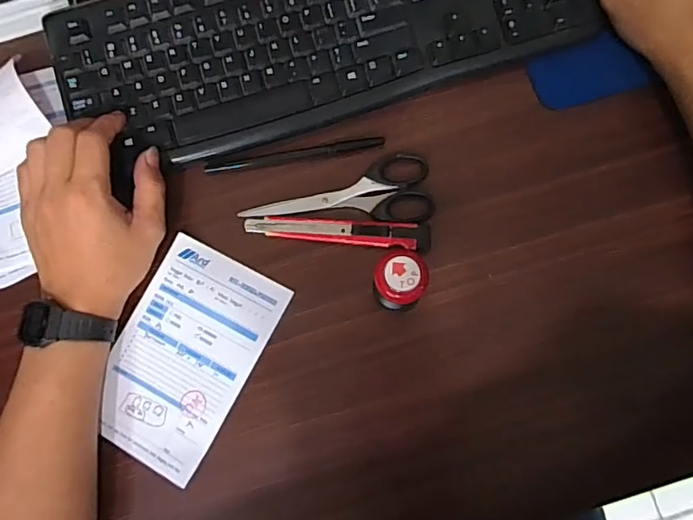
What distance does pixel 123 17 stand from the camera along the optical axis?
0.422 metres

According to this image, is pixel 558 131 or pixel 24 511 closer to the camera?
pixel 24 511

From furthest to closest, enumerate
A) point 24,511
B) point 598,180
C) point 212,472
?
point 598,180 → point 212,472 → point 24,511

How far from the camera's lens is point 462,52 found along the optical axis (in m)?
0.417

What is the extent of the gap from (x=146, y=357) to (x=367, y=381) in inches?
6.82

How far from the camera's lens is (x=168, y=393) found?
39.7 centimetres

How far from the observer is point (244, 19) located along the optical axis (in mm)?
421

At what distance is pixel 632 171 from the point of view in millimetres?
409

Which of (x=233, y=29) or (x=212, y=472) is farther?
(x=233, y=29)

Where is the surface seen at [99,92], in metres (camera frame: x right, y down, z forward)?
(-0.201, -0.136, 0.420)

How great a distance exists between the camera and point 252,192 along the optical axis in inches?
16.58

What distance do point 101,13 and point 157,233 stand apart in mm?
194

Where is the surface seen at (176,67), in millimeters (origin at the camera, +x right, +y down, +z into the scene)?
(-138, -156, 420)

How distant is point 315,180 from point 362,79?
90 mm

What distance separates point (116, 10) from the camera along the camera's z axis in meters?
0.422

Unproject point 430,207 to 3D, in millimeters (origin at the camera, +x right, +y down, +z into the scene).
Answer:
(67, -42, 412)

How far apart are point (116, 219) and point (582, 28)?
1.294 feet

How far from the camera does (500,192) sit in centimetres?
42.7

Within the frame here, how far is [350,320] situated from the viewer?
0.403 meters

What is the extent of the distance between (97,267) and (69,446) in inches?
4.87

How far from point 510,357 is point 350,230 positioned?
153mm

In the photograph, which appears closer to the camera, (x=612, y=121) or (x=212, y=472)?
(x=212, y=472)

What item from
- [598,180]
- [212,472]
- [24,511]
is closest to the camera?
[24,511]
